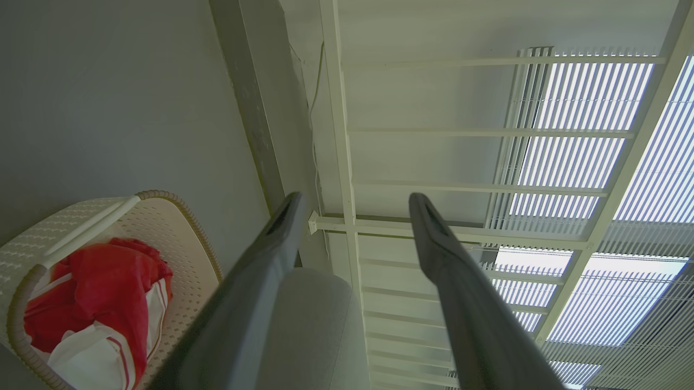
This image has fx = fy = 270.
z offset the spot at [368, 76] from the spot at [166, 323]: 18 inches
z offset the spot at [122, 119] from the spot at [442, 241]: 13 inches
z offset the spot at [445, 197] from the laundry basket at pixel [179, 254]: 22 inches
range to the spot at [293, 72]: 34 inches
